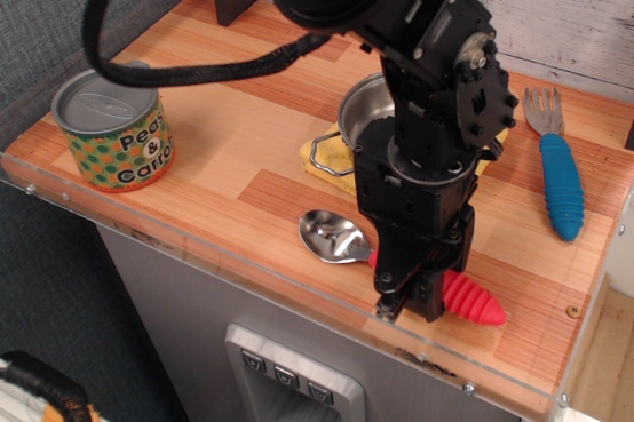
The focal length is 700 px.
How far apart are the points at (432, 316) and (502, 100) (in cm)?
13.3
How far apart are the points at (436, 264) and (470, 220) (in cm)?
3.6
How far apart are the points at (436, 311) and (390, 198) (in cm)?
7.8
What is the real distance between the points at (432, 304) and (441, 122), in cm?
11.5
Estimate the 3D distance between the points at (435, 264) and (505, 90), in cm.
10.2
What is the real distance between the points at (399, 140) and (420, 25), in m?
0.084
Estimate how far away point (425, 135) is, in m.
0.297
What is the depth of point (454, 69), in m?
0.259
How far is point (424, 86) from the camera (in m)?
0.298
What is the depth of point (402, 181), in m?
0.322
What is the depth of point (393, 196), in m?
0.333
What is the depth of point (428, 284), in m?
0.340
